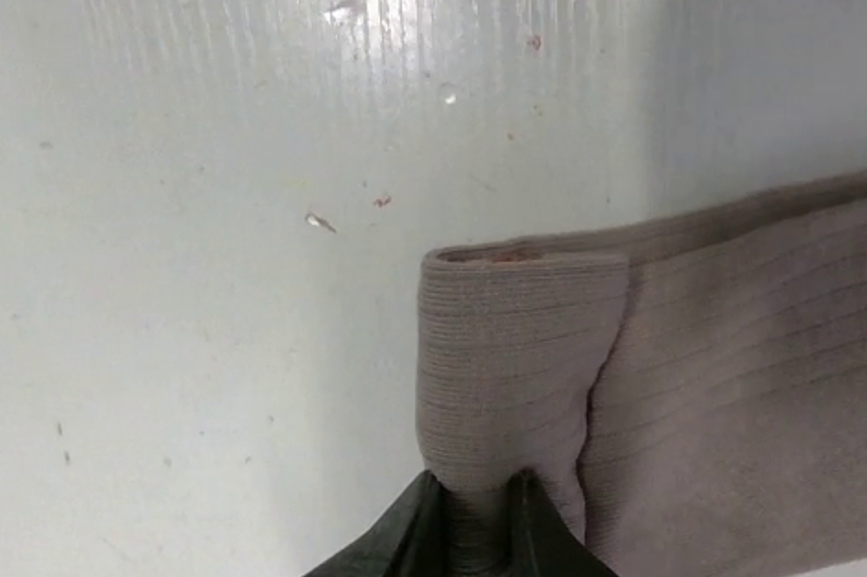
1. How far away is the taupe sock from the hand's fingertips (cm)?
The taupe sock is located 5.7 cm from the end effector's fingertips.
